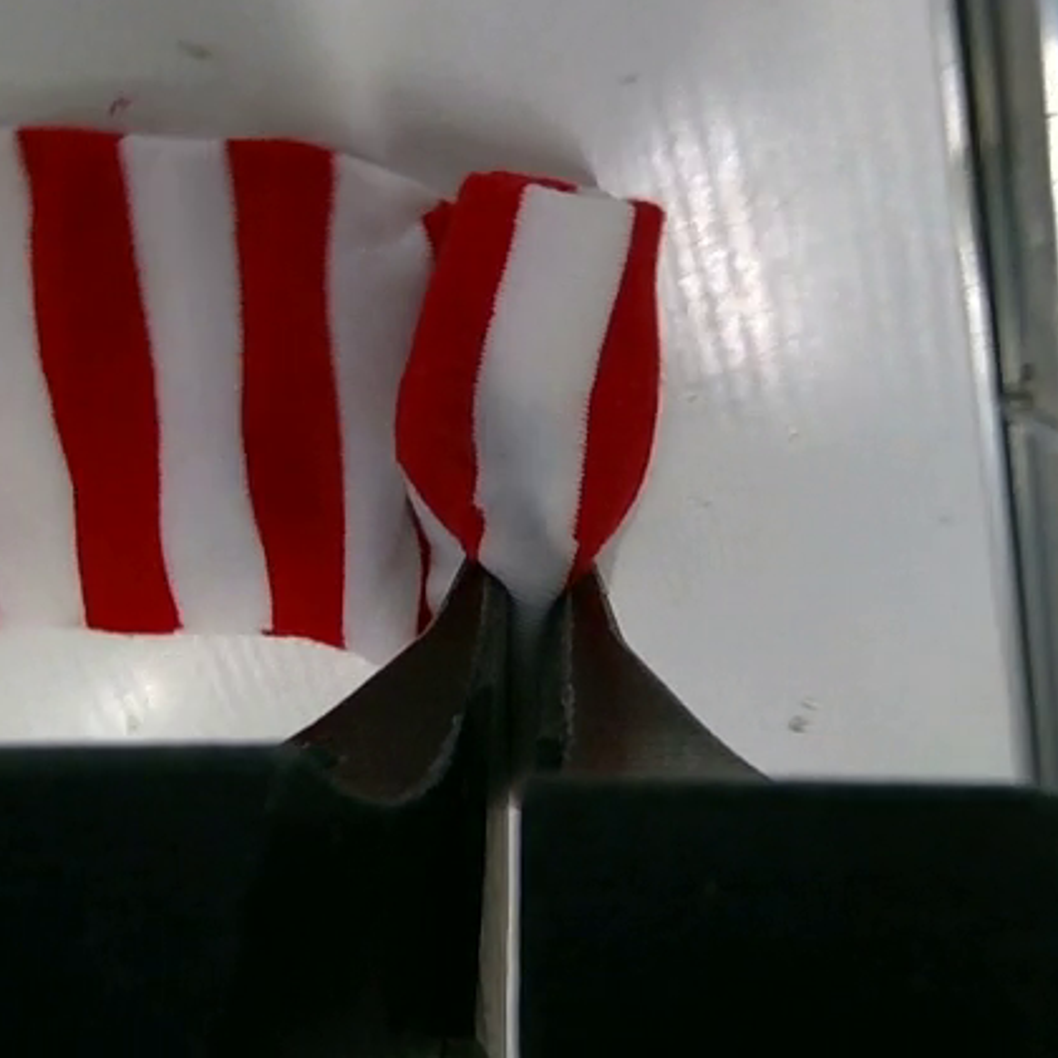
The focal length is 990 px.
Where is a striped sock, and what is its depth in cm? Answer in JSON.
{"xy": [112, 404], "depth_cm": 14.8}
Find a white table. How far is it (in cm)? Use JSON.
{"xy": [789, 152], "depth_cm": 15.8}
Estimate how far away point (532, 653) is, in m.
0.104
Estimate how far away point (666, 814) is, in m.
0.033
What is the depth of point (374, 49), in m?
0.144
